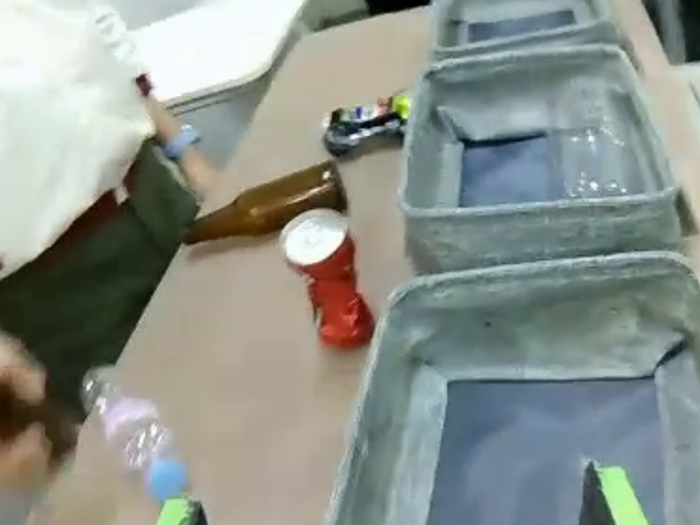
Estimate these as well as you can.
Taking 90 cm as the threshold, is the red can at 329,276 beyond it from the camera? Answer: no
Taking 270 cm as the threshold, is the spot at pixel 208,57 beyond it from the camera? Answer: no
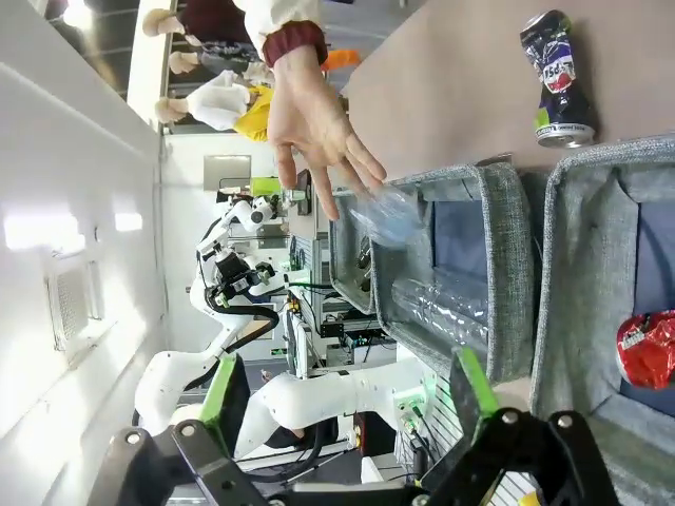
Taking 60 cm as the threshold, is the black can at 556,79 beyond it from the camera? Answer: no
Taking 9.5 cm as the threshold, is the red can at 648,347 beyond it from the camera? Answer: yes
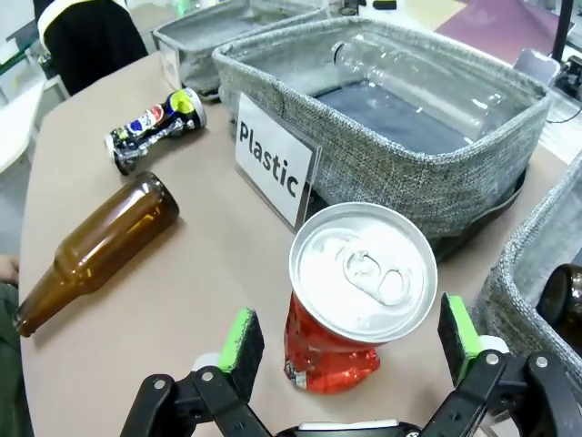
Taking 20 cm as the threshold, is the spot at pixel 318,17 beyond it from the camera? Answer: yes
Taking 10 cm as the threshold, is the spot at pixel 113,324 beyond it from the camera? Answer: yes
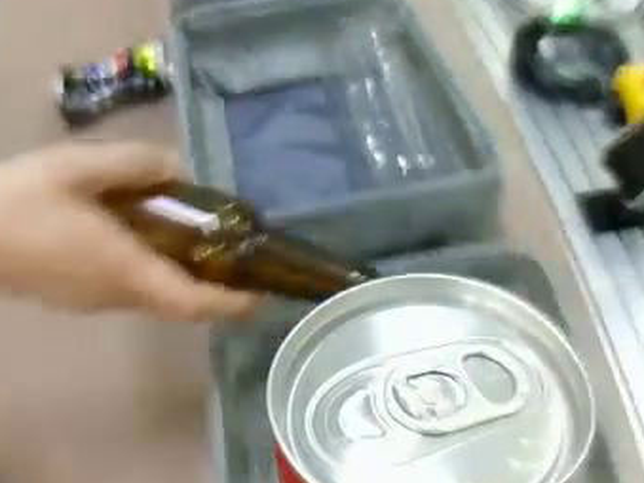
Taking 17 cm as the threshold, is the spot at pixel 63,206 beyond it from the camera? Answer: yes
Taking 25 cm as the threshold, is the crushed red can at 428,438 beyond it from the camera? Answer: no
